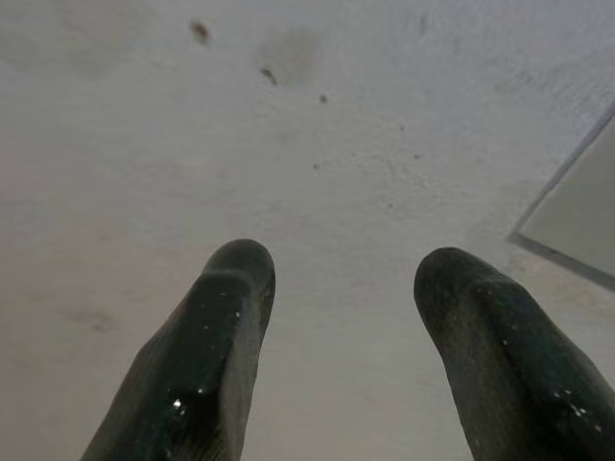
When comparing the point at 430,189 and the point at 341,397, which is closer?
the point at 430,189

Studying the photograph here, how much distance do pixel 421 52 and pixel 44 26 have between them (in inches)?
7.33

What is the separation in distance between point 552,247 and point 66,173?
11.32 inches

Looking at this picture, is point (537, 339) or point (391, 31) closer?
point (537, 339)

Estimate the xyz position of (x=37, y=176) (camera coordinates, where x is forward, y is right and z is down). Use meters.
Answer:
(0.237, -0.156, -0.031)

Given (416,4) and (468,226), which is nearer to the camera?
(416,4)

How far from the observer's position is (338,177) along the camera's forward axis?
228mm

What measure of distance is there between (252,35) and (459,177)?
131 millimetres

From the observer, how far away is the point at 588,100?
199 mm

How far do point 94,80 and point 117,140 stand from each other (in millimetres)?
32

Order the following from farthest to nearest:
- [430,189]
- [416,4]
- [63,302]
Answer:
[63,302]
[430,189]
[416,4]

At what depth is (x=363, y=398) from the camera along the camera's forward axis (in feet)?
0.986

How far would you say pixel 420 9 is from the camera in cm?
18.8

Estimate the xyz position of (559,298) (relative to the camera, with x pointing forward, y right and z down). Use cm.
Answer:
(25.2, 16.0, 4.3)

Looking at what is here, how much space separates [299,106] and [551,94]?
128mm

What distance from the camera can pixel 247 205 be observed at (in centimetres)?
23.9

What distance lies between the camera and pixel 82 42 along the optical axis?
20.4 cm

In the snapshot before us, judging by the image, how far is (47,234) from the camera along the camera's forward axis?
0.254m

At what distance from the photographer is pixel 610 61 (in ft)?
0.626

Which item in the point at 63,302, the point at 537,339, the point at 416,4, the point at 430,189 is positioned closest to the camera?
the point at 537,339

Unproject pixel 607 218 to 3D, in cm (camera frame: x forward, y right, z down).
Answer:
(22.5, 17.0, -0.7)

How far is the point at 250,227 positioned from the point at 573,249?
0.630 ft

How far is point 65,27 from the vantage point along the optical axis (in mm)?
201
